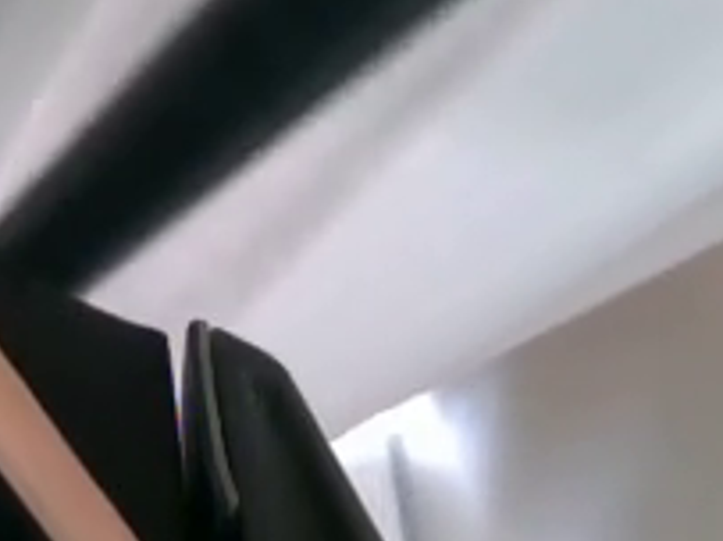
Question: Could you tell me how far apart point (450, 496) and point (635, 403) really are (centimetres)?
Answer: I'd say 27.3 cm.

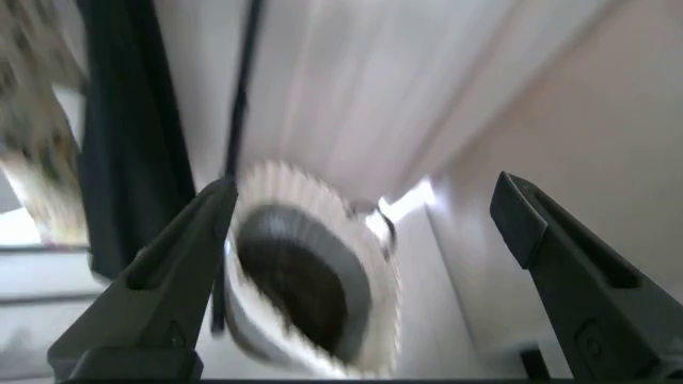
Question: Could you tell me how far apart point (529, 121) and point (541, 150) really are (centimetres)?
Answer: I'd say 11.0 cm.

